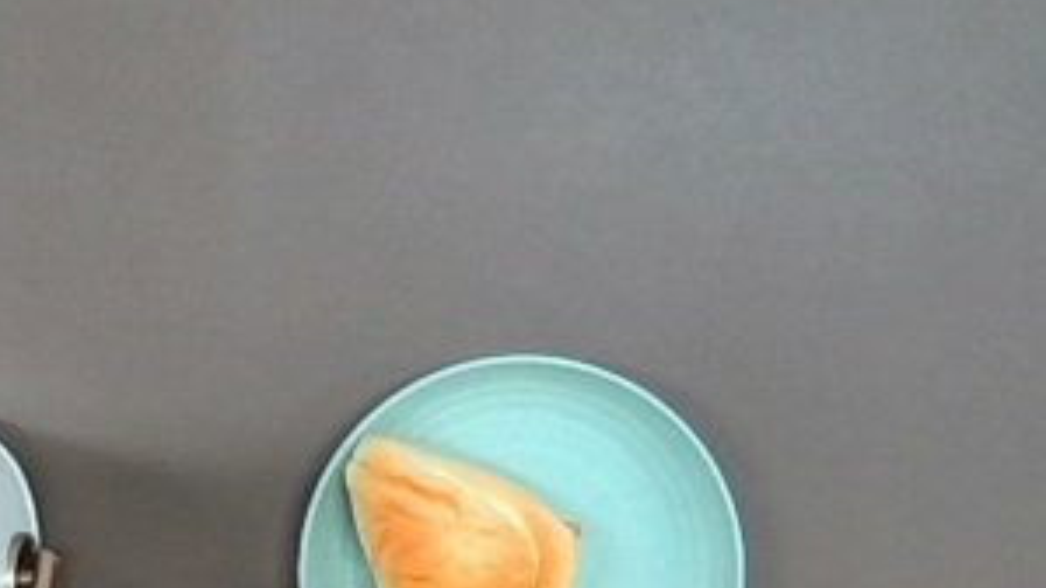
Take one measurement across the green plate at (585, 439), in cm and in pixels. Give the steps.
True size ≈ 19.9 cm
Edges: (299, 572), (743, 572)
Apparent size = 743 - 299 = 444 px
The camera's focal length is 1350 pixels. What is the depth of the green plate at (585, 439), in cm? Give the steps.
Distance from the camera = focal length * true size / apparent size = 1350 * 19.9 / 444 = 60.5 cm
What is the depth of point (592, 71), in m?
0.587
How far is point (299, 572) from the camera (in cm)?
62.1
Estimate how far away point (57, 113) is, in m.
0.591
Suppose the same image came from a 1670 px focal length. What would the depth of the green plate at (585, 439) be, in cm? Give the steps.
Distance from the camera = focal length * true size / apparent size = 1670 * 19.9 / 444 = 74.8 cm
